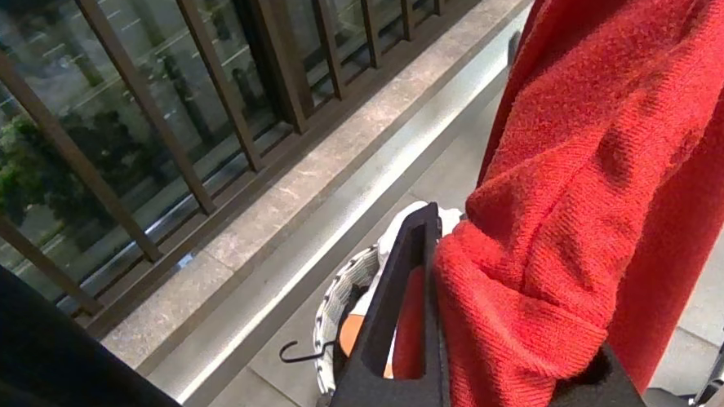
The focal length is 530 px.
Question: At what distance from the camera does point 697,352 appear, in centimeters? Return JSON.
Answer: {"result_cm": 101.5}

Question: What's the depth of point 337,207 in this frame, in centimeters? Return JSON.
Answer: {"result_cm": 122.1}

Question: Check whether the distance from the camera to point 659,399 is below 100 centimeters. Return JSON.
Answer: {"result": true}

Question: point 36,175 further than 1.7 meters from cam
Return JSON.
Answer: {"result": false}

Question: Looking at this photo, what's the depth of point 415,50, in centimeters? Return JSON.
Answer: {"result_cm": 128.8}

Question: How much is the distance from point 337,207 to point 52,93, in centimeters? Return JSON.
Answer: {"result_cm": 59.9}

